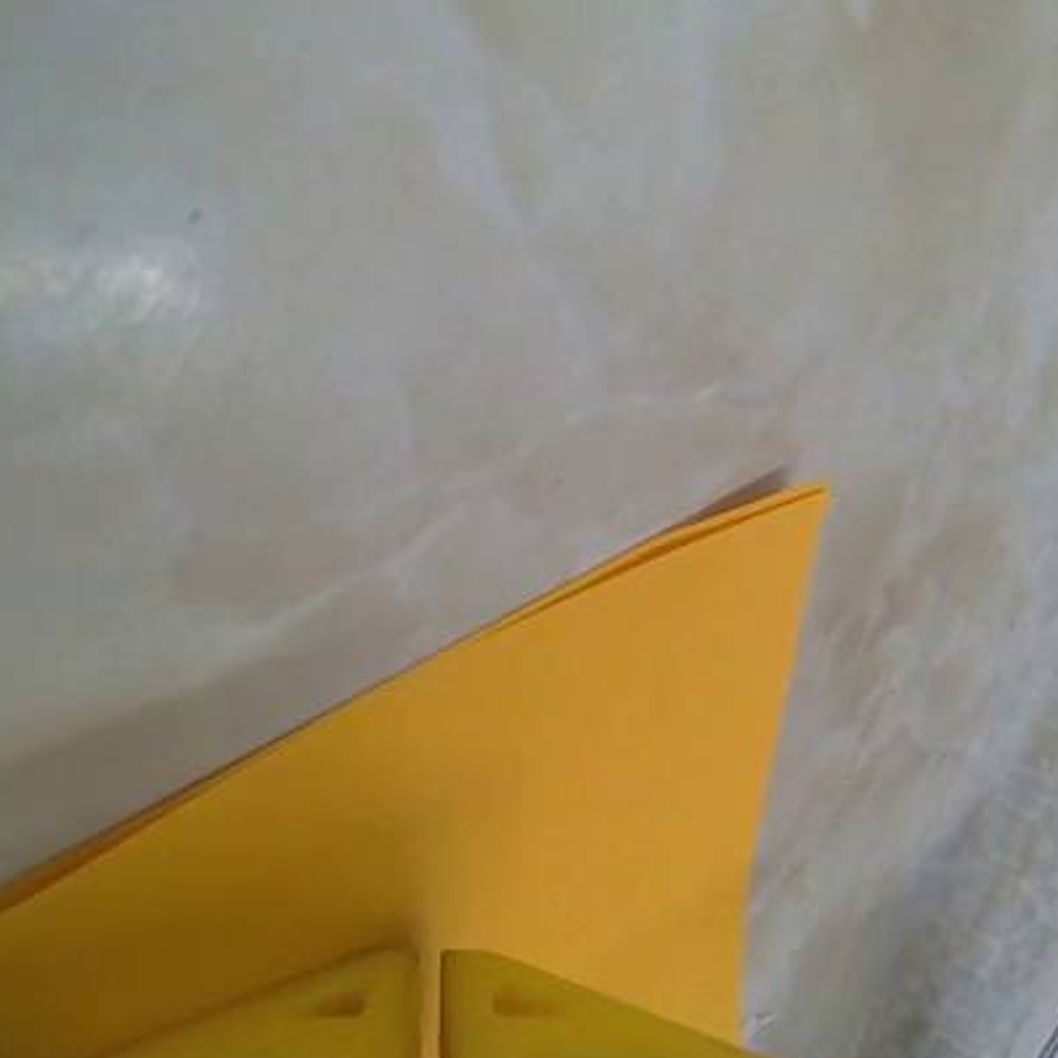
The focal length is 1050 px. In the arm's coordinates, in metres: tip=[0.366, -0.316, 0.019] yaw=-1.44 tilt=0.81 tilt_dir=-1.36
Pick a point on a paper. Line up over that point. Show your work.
Paper: at (539, 796)
Where the gripper would land: (410, 986)
Offset right in the image ≈ 0.016 m
Offset up in the image ≈ 0.013 m
Image right, in the arm's axes = (cos(yaw), sin(yaw)) = (cos(-1.44), sin(-1.44)) = (0.130, -0.991)
Image up, in the arm's axes = (-sin(yaw), cos(yaw)) = (0.991, 0.130)
Move = offset right · image right + offset up · image up = 0.016 · (0.130, -0.991) + 0.013 · (0.991, 0.130) = (0.015, -0.014) m
New position = tip + move = (0.366, -0.316) + (0.015, -0.014) = (0.381, -0.330) m
Length of the move = √(0.015² + (-0.014)²) = 0.021 m
Already lined up (within 0.02 m)? 0.021 ≥ 0.02, so no
